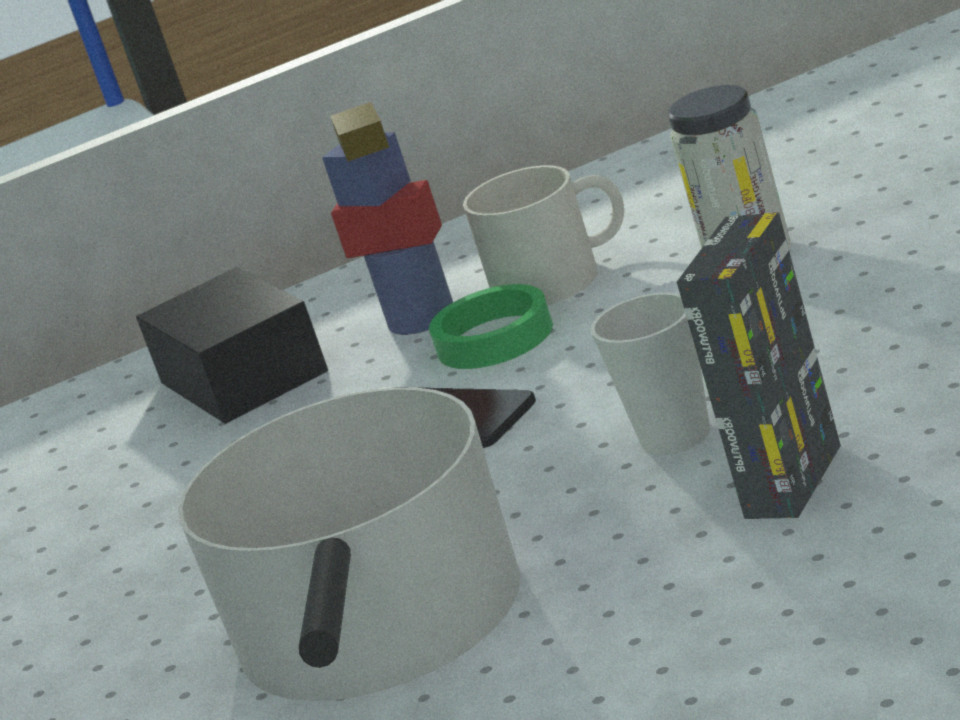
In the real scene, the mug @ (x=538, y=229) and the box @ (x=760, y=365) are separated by 0.46 m, point to point.
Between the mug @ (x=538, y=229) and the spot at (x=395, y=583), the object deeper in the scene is the mug @ (x=538, y=229).
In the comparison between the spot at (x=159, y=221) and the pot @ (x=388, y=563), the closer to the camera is the pot @ (x=388, y=563).
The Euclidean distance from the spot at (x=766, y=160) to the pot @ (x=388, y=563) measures 0.57 m.
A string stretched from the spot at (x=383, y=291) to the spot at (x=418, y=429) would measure 0.37 m.
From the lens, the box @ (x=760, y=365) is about 1.63 m away.
